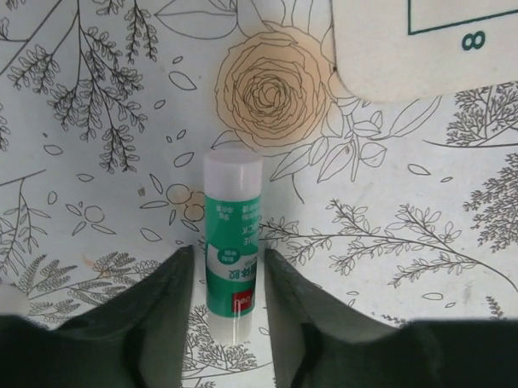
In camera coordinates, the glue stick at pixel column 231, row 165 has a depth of 0.12 meters.
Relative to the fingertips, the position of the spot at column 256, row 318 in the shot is lower.
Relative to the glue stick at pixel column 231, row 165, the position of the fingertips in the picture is lower.
